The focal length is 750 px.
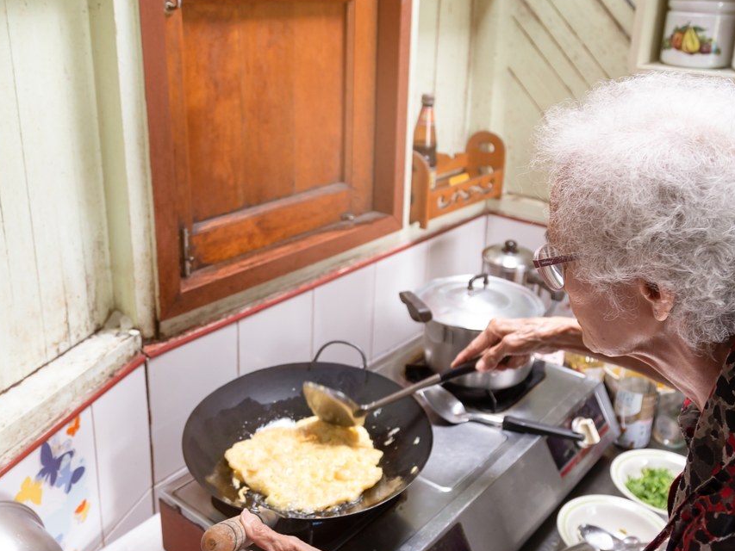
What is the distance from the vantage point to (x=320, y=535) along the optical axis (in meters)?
1.15

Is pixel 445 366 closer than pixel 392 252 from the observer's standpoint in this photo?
Yes

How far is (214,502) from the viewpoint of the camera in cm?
122

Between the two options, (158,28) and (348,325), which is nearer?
(158,28)

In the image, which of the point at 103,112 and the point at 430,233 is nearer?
the point at 103,112

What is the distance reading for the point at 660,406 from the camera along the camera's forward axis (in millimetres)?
1718

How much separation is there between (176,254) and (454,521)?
0.66m

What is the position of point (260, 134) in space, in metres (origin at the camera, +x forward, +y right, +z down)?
(1.55, -0.22, -0.29)

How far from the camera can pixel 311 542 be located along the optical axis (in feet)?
3.73

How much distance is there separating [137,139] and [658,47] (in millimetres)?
1382

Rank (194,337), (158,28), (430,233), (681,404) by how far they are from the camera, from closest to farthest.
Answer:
(158,28) < (194,337) < (681,404) < (430,233)

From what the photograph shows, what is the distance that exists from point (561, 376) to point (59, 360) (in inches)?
41.7

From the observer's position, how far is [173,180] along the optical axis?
1.30 metres

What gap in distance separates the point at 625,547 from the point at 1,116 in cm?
122

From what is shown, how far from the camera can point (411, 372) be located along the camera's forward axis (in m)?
1.73

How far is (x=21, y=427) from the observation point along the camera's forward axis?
109 cm

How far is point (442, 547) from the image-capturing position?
120 cm

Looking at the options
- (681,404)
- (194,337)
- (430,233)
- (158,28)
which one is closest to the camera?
(158,28)

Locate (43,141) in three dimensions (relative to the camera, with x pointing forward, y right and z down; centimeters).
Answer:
(112, -49, -20)

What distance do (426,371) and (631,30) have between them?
43.0 inches

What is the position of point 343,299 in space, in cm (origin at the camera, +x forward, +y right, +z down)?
(181, -6, 6)

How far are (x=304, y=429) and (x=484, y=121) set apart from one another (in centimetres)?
126

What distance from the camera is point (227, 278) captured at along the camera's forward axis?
145 centimetres
